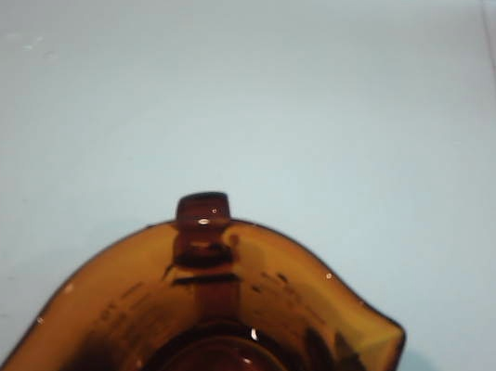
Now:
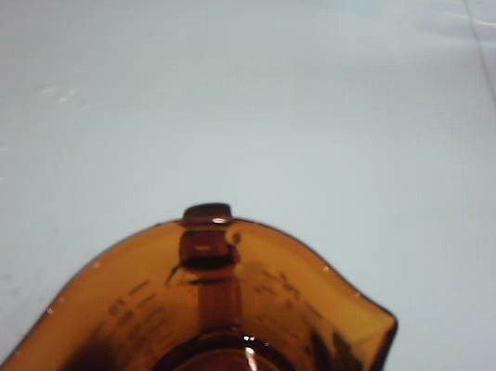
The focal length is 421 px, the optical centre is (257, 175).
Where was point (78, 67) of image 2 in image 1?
[45, 8]
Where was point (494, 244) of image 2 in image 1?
[481, 229]
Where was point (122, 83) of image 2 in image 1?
[94, 30]
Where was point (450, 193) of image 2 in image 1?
[442, 172]
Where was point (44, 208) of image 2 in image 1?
[11, 175]
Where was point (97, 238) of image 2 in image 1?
[71, 212]
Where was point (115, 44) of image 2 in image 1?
out of view
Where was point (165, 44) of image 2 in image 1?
out of view
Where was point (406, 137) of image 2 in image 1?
[400, 108]
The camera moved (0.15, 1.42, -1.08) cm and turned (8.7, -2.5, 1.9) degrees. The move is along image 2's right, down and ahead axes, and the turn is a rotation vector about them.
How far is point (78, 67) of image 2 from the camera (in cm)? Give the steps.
In image 1: (45, 8)
Lens distortion: small
Without the rotation = (45, 8) rotated by (-8.7, 2.5, -1.9) degrees = (72, 87)
Disparity in y = 87 - 67 = 20 px
Pixels from centre = 87 - 175 = -88 px
Depth = (focal length · move down - pixels from centre · move ahead) / disparity = (421 · 1.42 - (-88) · (-1.08)) / 20 = (597.82 - 95.04) / 20 = 502.78 / 20 = 25.1 cm
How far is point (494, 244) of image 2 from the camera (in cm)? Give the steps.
In image 1: (481, 229)
Lens distortion: small
Without the rotation = (481, 229) rotated by (-8.7, 2.5, -1.9) degrees = (516, 290)
Disparity in y = 290 - 244 = 46 px
Pixels from centre = 290 - 175 = 115 px
Depth = (focal length · move down - pixels from centre · move ahead) / disparity = (421 · 1.42 - 115 · (-1.08)) / 46 = (597.82 - (-124.2)) / 46 = 722.02 / 46 = 15.7 cm
